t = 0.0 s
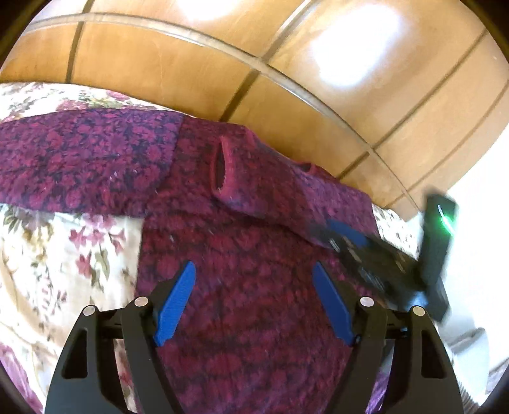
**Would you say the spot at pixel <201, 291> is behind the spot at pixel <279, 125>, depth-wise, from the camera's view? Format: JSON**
{"answer": false}

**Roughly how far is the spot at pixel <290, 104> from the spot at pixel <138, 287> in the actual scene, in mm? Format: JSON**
{"answer_mm": 422}

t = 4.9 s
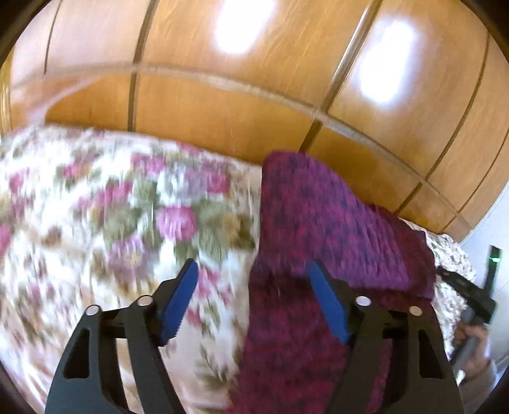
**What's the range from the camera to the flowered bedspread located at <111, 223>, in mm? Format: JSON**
{"answer_mm": 188}

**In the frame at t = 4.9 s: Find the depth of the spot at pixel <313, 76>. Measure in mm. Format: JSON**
{"answer_mm": 286}

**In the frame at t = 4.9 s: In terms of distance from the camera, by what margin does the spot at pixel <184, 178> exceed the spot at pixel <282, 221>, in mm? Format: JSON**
{"answer_mm": 60}

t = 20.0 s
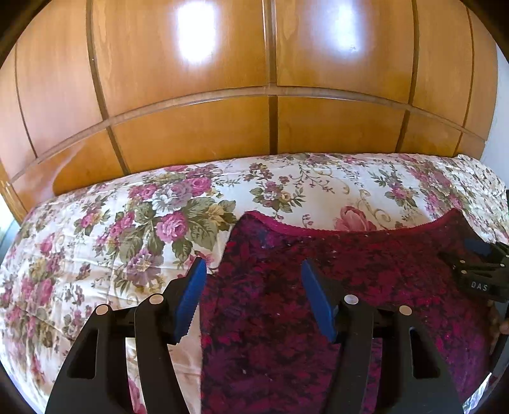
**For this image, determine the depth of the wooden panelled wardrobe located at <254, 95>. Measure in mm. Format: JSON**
{"answer_mm": 357}

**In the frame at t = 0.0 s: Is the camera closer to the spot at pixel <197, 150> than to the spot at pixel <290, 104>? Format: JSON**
{"answer": true}

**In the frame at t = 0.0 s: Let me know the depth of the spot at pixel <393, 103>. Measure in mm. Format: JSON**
{"answer_mm": 362}

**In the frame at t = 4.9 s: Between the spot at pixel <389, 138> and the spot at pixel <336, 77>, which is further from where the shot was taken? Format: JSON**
{"answer": "spot at pixel <389, 138>"}

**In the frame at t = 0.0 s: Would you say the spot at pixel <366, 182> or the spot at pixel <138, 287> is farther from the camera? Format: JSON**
{"answer": "spot at pixel <366, 182>"}

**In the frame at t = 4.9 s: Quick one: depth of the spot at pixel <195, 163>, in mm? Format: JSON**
{"answer_mm": 303}

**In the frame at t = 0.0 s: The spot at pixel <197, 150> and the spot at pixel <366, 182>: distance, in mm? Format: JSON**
{"answer_mm": 615}

